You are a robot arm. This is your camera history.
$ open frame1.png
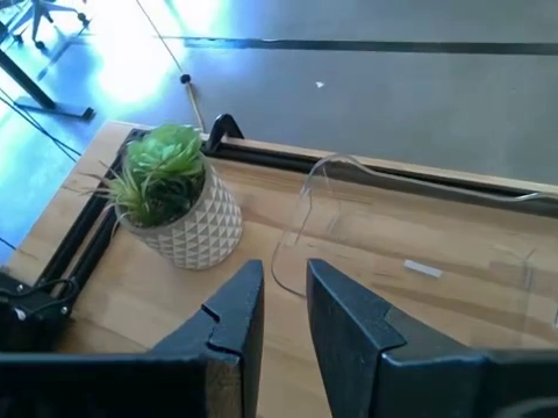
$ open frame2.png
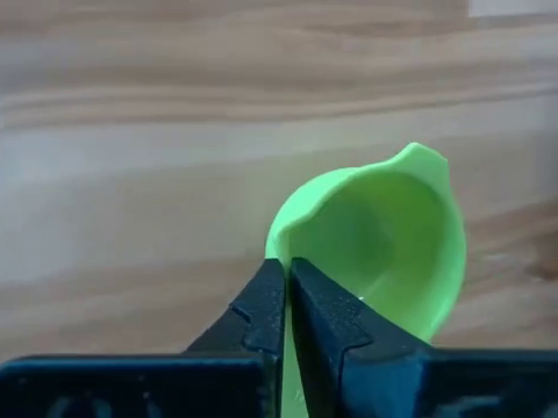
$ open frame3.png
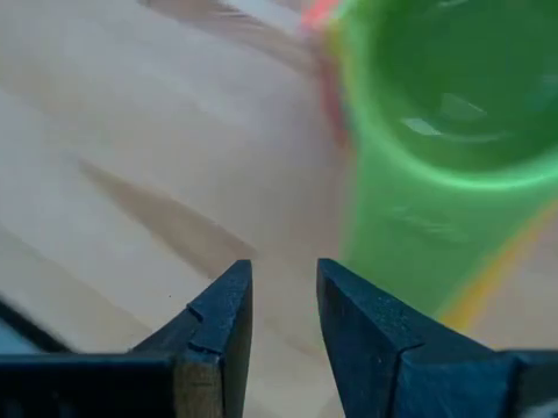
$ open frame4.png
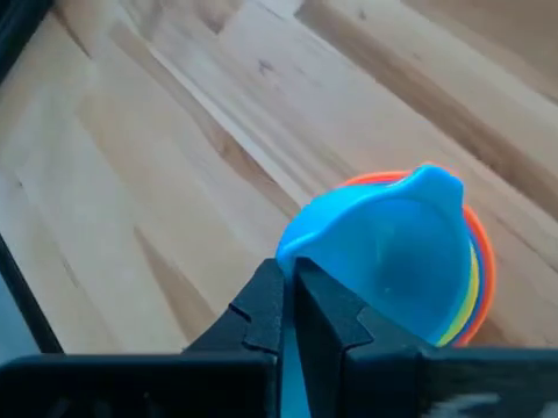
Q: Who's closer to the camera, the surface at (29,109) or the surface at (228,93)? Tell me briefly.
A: I'd say the surface at (228,93).
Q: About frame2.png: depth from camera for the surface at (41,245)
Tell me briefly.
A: Maybe 0.13 m.
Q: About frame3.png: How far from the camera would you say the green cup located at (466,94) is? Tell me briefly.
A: Estimated at 0.15 m.
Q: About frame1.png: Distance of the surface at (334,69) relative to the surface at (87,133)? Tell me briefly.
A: Just about 1.51 m.
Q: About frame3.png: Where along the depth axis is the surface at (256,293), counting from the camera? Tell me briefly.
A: That's 0.20 m.
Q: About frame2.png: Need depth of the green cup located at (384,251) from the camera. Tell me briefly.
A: The green cup located at (384,251) sits about 0.14 m away.
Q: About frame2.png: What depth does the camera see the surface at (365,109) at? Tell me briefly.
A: I'd say 0.15 m.
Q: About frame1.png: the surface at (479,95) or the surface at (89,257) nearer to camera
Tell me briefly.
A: That's the surface at (89,257).
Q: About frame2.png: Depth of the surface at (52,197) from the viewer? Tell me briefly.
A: The depth is 0.13 m.
